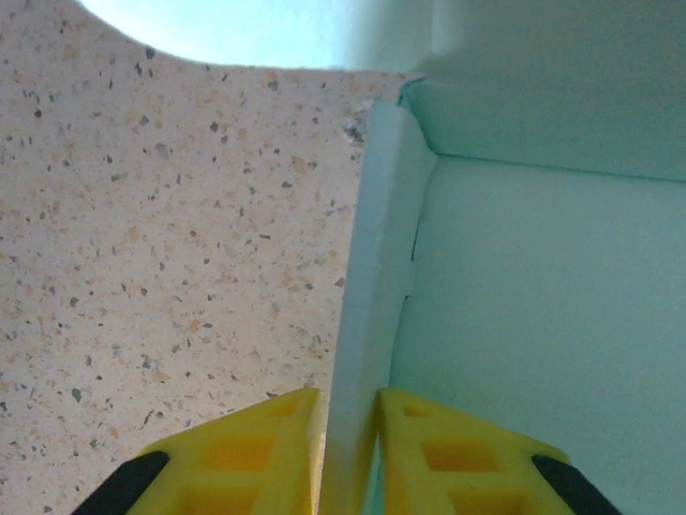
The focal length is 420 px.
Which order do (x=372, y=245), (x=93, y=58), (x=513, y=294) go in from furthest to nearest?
(x=93, y=58) > (x=513, y=294) > (x=372, y=245)

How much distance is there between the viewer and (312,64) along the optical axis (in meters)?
0.108

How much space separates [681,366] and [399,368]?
6.4 centimetres

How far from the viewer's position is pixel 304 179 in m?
0.111

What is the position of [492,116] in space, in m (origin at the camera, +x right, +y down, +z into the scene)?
(0.033, -0.031, 0.093)

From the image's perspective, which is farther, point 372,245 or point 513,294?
point 513,294

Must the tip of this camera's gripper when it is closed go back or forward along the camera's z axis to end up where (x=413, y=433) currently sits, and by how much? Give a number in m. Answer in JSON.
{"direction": "back", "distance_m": 0.024}

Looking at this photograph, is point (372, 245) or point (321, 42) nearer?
point (372, 245)

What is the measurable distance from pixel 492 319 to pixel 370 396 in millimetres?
36

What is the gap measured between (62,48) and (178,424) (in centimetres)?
11.5

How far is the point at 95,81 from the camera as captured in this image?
12.0cm

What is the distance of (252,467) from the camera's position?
72mm

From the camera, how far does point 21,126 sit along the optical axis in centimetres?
12.6

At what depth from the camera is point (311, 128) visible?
109 millimetres

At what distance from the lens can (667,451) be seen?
0.095 metres

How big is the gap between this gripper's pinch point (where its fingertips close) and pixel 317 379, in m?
0.022

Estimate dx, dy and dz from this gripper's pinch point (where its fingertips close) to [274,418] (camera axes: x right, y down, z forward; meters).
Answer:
(-0.014, -0.005, -0.018)

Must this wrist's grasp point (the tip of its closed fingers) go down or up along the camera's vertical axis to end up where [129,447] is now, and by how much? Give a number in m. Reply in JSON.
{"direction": "down", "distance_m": 0.024}

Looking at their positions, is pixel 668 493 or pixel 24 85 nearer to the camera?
pixel 668 493

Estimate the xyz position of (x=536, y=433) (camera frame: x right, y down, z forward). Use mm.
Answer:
(47, 43, 100)

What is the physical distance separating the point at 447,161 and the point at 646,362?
2.58 inches

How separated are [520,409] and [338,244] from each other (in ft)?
0.198

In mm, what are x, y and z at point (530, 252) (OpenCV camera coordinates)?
(44, -1, 99)

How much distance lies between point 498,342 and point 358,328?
0.041m

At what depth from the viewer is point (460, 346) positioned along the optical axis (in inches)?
4.02

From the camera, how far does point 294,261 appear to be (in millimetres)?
112

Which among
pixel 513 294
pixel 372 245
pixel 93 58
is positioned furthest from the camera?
pixel 93 58
